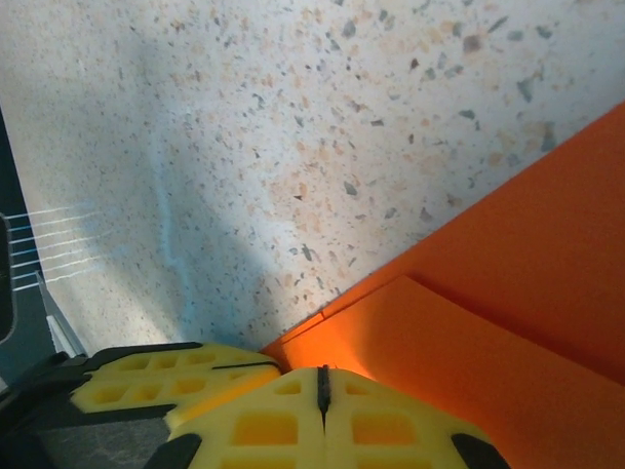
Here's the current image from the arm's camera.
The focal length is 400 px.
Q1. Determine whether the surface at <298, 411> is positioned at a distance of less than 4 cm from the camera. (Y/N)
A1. N

